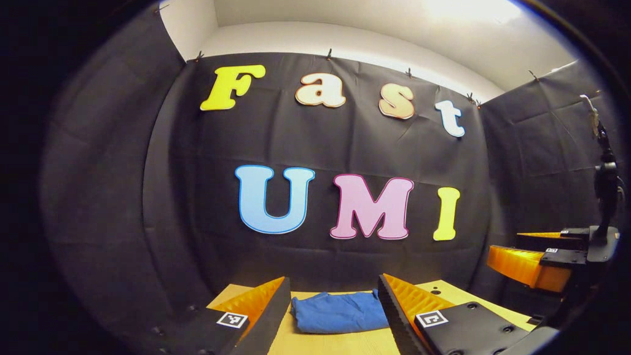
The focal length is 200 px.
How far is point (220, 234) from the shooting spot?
0.790 metres

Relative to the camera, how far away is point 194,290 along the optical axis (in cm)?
72.2

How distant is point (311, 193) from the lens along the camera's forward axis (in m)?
0.834

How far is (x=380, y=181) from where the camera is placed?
0.852 metres

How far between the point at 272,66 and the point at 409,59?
0.983 metres

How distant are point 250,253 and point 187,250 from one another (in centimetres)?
35.3

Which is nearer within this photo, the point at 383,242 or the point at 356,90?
the point at 383,242

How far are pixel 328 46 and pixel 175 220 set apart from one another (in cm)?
145.1

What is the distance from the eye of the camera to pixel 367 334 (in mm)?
414

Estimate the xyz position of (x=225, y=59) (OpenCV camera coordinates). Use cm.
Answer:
(-58.9, -86.6, 94.1)

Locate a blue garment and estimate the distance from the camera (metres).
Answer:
(339, 312), 0.567 metres

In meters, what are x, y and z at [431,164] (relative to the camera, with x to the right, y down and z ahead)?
(0.592, -0.085, 0.888)

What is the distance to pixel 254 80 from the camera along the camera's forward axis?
91.6 cm

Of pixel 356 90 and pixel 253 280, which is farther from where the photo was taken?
pixel 356 90

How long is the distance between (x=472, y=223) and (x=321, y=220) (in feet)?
2.922

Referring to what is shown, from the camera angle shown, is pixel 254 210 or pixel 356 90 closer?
pixel 254 210

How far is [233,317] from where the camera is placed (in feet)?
0.214

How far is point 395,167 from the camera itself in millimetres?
868
